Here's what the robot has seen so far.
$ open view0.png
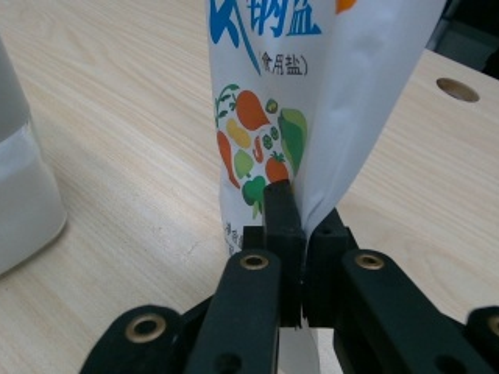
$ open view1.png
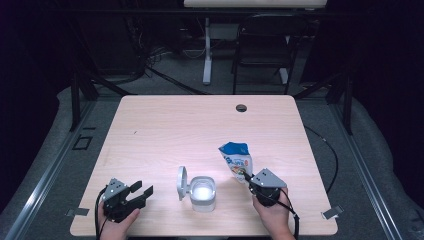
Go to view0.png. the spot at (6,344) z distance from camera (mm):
138
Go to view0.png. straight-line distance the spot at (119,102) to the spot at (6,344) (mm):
172
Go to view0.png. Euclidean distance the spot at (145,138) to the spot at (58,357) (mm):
140
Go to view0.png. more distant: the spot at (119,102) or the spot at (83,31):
spot at (83,31)
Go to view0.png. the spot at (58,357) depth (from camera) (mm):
138
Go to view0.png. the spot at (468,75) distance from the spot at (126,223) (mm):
431
